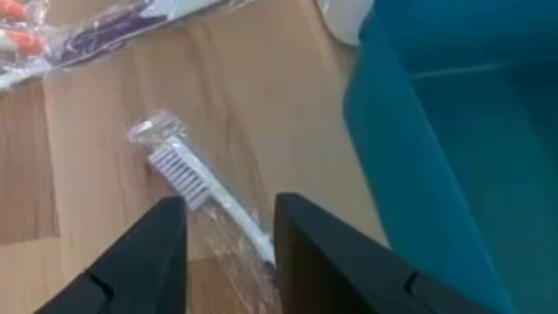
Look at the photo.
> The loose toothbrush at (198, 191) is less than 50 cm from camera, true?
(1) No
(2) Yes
2
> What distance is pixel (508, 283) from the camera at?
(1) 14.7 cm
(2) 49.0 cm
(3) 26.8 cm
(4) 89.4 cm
3
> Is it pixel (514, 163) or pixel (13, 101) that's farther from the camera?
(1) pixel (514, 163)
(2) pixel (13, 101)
1
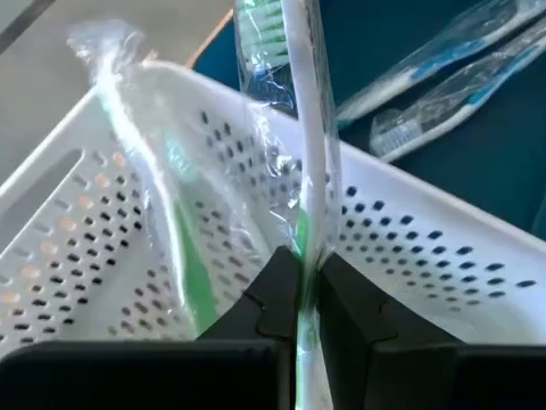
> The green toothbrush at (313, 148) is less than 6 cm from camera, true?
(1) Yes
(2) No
2
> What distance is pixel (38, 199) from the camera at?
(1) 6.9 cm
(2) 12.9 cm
2
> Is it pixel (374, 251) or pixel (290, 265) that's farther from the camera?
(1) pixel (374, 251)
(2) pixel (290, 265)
1
